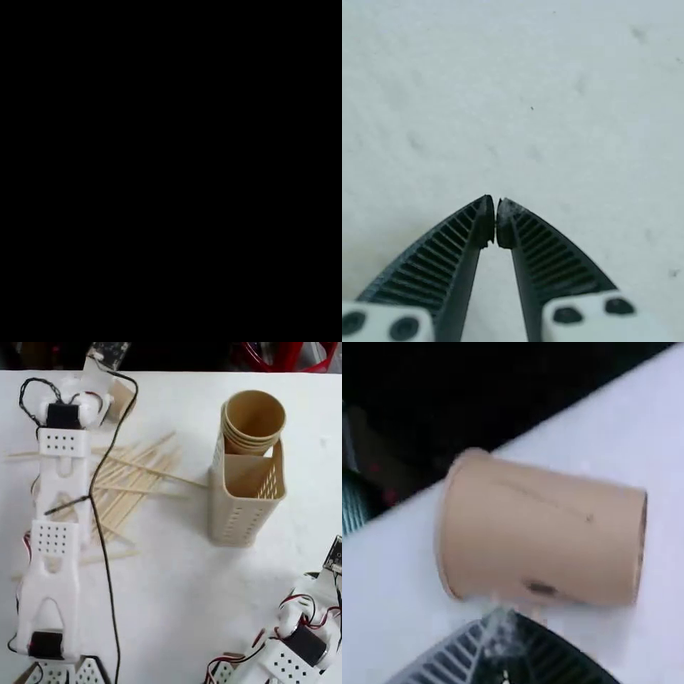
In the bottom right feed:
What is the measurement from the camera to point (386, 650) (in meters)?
0.23

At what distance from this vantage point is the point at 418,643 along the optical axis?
0.744 feet

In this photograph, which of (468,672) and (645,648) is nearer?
(468,672)

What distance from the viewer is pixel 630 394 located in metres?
0.23

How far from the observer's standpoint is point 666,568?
20.4cm

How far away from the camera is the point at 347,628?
0.24 m

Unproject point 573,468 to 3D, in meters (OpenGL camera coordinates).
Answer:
(0.030, 0.022, -0.232)

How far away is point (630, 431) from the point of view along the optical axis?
0.23 m

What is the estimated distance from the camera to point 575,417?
241mm

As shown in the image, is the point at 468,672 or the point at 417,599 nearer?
the point at 468,672

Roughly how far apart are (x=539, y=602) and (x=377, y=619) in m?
0.09

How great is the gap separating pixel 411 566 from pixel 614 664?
11.2 cm

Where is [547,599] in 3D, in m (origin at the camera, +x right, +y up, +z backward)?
(0.016, -0.040, -0.213)

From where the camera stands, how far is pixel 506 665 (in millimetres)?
114

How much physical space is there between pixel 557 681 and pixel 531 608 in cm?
11.6

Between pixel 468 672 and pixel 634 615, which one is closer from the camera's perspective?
pixel 468 672

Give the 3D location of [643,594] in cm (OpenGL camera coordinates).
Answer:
(5.8, -3.6, -20.4)

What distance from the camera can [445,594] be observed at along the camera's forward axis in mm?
231

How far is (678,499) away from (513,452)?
0.09 metres

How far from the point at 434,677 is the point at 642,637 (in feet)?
0.40

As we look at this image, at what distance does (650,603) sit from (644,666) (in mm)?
27
